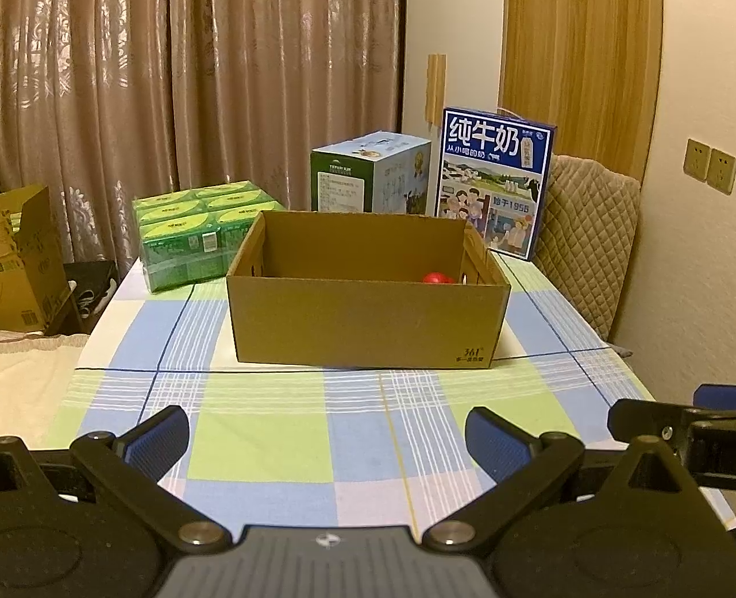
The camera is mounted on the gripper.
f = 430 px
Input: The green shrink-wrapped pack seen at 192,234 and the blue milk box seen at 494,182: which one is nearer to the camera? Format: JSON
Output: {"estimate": "green shrink-wrapped pack"}
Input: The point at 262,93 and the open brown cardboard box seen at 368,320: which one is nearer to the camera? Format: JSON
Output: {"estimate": "open brown cardboard box seen at 368,320"}
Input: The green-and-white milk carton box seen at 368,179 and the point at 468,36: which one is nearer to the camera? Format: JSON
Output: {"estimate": "green-and-white milk carton box seen at 368,179"}
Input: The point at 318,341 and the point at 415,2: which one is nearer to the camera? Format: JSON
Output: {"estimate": "point at 318,341"}
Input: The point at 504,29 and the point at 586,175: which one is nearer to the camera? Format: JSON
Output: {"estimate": "point at 504,29"}
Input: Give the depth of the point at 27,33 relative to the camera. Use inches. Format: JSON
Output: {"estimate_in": 41.8}
